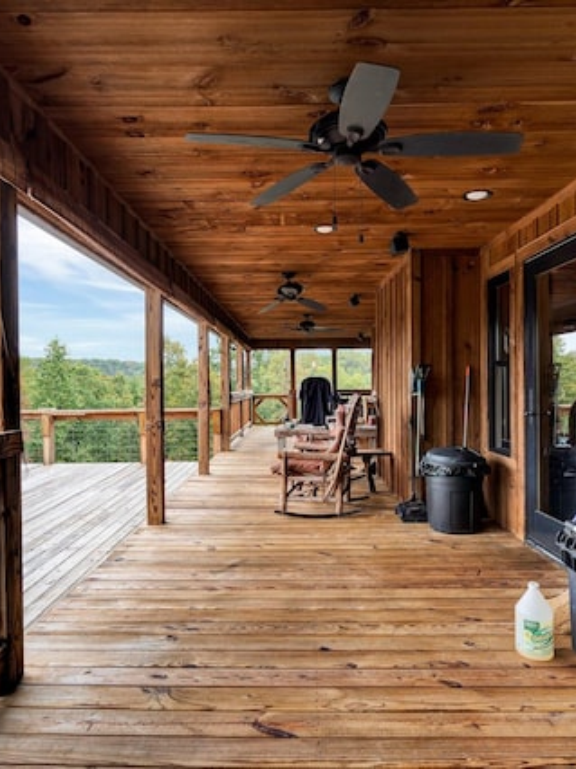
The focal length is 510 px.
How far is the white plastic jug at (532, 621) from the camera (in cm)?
218.6
